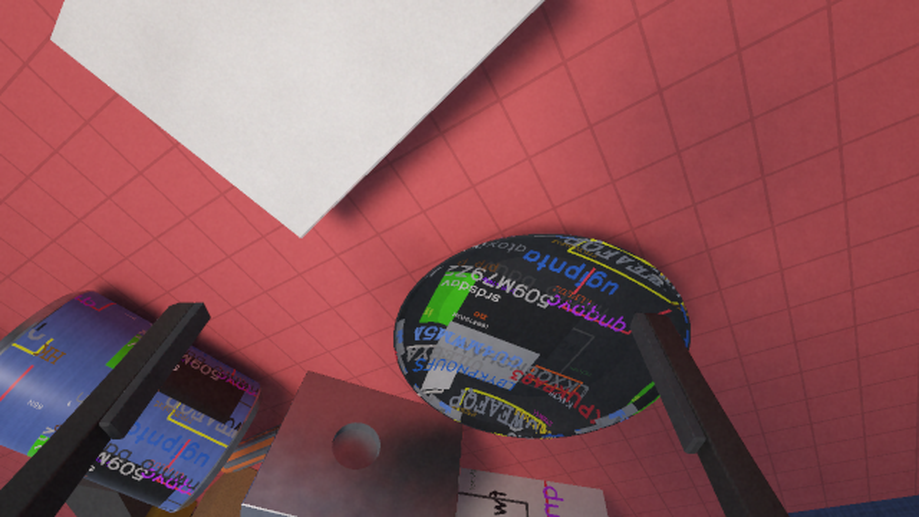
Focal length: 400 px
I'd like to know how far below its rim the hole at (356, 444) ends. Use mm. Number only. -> 7
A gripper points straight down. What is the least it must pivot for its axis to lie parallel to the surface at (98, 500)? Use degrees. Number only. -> 90
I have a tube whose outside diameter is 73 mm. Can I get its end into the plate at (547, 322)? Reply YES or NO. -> YES.
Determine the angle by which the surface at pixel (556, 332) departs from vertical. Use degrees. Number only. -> 90
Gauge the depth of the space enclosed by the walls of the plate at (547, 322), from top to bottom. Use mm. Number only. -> 14
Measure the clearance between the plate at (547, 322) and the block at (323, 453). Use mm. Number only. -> 18
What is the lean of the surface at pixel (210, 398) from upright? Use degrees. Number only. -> 1
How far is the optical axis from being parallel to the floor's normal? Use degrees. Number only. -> 35
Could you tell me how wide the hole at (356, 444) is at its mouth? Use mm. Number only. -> 27
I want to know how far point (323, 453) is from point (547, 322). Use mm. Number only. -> 138
